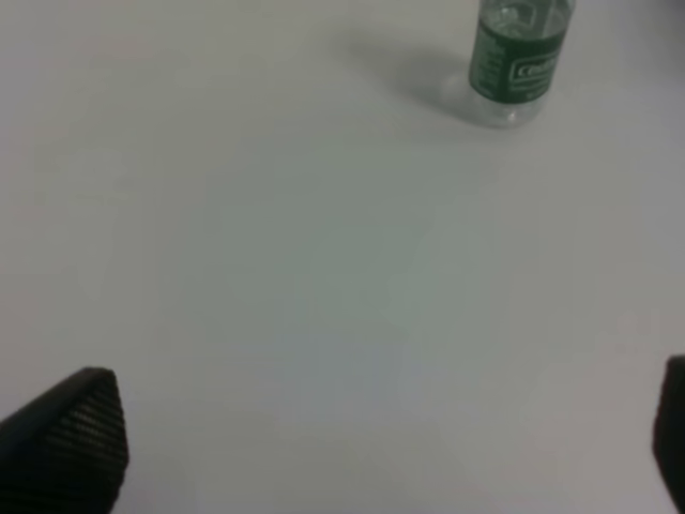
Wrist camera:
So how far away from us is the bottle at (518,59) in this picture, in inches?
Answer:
16.5in.
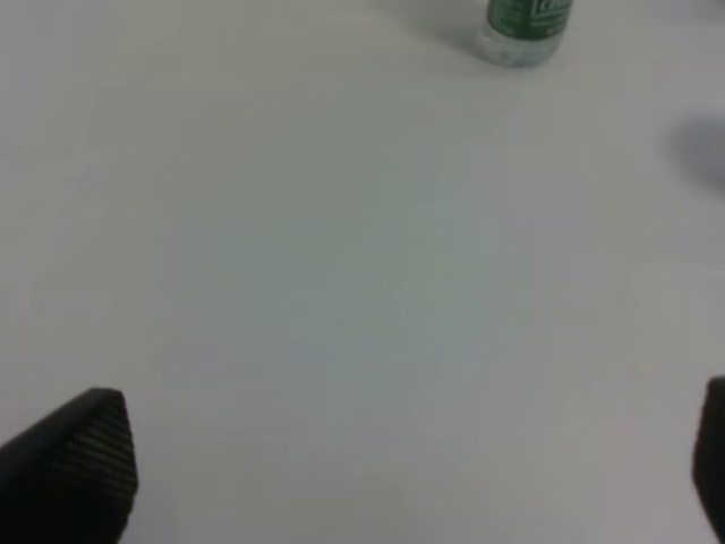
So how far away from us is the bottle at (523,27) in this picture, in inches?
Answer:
19.0in.
